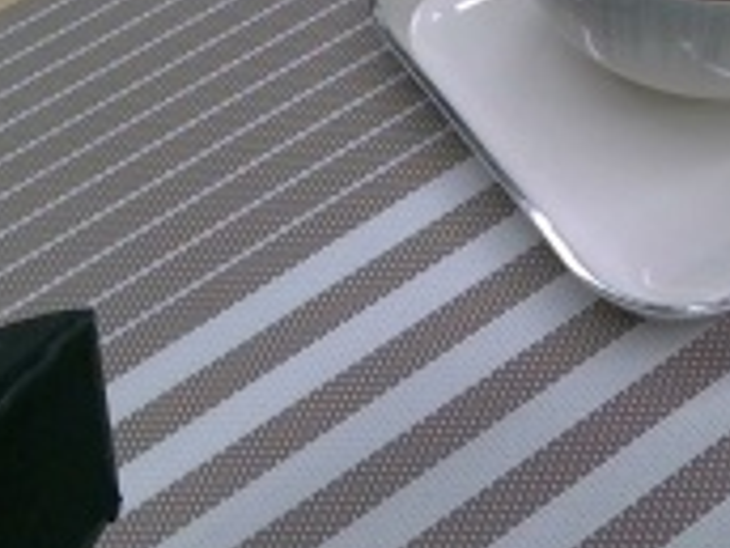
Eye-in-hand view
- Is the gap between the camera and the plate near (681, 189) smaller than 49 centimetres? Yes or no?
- yes
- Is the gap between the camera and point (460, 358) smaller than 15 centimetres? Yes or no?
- no
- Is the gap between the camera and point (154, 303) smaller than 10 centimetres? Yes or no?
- no
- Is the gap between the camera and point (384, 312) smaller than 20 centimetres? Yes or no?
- no
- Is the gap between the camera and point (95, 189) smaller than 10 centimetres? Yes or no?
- no
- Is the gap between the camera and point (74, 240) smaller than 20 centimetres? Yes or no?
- no
